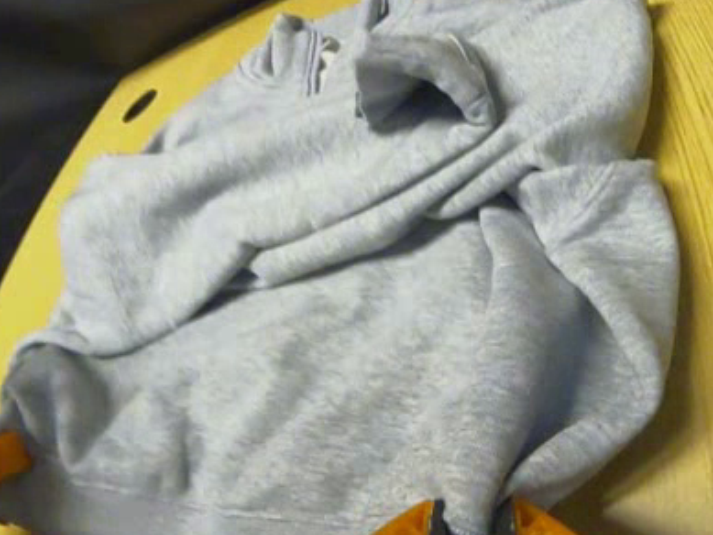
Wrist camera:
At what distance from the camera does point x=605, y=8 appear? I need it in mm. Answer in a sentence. It's about 265 millimetres away.
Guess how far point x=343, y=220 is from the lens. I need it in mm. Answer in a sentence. It's roughly 271 millimetres from the lens.
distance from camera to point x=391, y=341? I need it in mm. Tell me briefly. Looks like 241 millimetres.
